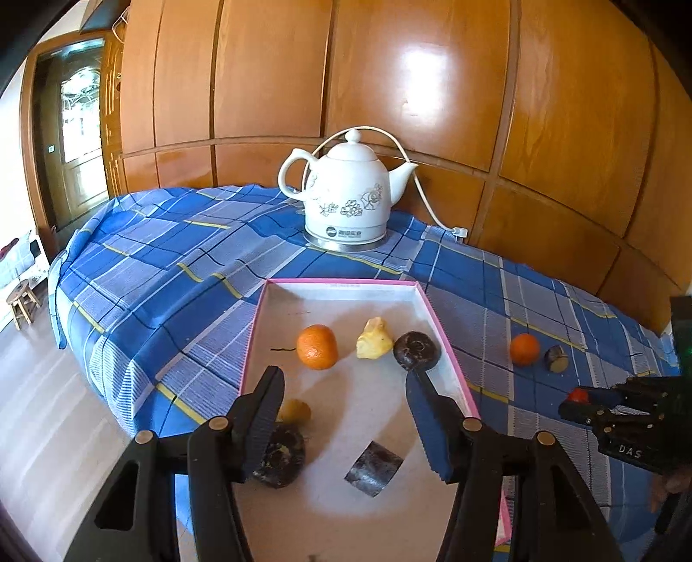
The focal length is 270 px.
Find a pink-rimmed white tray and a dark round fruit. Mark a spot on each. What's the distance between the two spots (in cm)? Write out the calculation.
Pink-rimmed white tray: pixel (342, 282), depth ≈ 31.8 cm
Dark round fruit: pixel (416, 344), depth ≈ 24.9 cm
Difference across the image ≈ 9.6 cm
Depth difference = 31.8 - 24.9 = 6.9 cm
Distance = √(difference across the image² + depth difference²) = √(9.6² + 6.9²) = 11.8 cm
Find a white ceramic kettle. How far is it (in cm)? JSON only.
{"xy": [346, 194], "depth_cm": 38.2}
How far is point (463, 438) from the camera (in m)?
0.069
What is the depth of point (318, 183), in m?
0.393
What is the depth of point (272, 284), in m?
0.309
